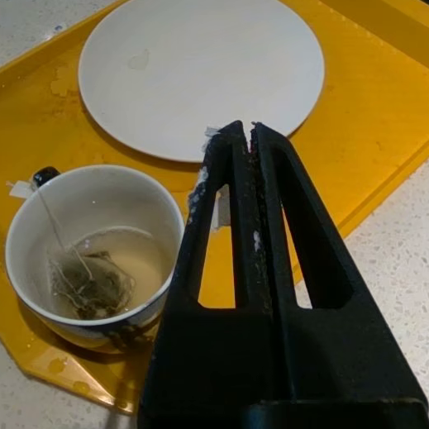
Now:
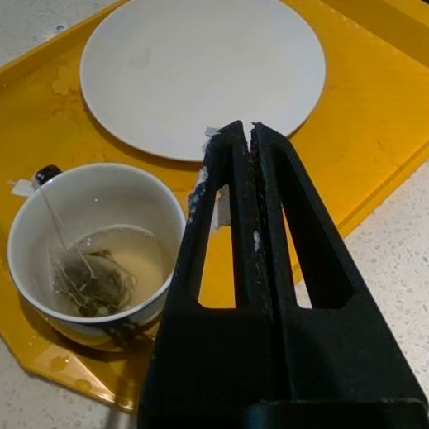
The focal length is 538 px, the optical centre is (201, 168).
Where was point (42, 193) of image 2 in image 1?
[40, 195]
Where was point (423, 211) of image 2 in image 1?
[422, 211]
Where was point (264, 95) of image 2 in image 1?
[263, 96]
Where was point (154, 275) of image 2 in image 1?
[152, 277]
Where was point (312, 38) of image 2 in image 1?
[311, 38]
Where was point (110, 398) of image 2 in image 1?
[109, 400]
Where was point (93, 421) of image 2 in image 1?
[92, 423]
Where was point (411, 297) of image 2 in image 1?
[410, 298]
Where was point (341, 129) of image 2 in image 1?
[340, 129]
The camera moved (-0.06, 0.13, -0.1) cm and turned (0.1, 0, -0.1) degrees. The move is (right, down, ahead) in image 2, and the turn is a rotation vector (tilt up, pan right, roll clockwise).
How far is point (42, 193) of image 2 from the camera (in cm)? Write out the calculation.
Same point in image 1: (40, 195)
Lens distortion: small
Without the rotation = (40, 195) rotated by (-0.1, 0, 0.1) degrees = (40, 196)
Shift in y = 196 - 193 = 3 px, too small to triangulate
Depth: about 29.1 cm
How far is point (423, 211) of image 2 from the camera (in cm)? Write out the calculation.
Same point in image 1: (422, 211)
Lens distortion: small
Without the rotation = (422, 211) rotated by (-0.1, 0, 0.1) degrees = (422, 212)
Shift in x = 422 - 423 = -1 px, too small to triangulate
Depth: about 39.4 cm
